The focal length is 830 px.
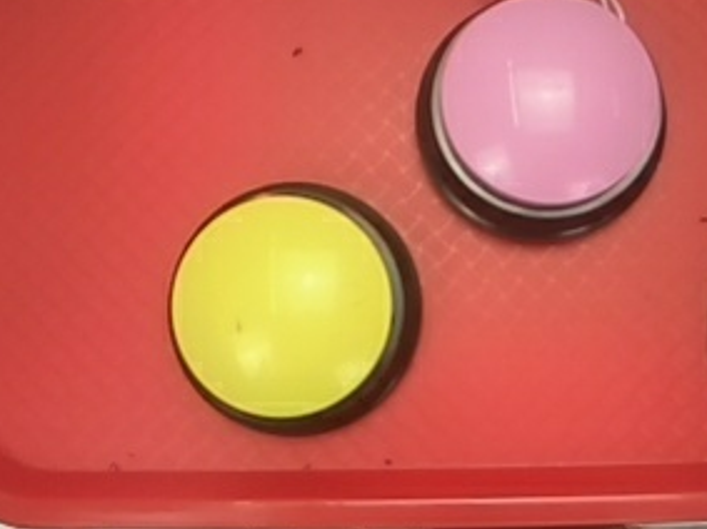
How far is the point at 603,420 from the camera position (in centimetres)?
28.5

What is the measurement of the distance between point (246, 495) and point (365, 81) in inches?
6.11

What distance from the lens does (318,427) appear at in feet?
0.939

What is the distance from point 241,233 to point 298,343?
4.1 cm

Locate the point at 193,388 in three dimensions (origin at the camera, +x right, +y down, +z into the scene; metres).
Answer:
(-0.058, 0.044, 0.304)

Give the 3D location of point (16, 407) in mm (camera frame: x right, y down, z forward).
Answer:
(-123, 52, 312)

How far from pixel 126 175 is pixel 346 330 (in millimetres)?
109

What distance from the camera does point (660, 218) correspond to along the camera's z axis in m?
0.290

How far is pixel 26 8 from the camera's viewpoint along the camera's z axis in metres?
0.330

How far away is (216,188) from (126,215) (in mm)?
35

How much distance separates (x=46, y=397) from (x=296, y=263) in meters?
0.113

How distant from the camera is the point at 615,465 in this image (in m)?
0.283

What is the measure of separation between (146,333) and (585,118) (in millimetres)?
173

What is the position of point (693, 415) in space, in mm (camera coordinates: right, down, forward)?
(121, 54, 281)

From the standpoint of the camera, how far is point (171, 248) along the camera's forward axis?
1.024 feet

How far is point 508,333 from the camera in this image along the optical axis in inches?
11.50

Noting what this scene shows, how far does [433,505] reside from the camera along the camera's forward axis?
279 millimetres

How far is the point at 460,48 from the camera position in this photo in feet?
0.900
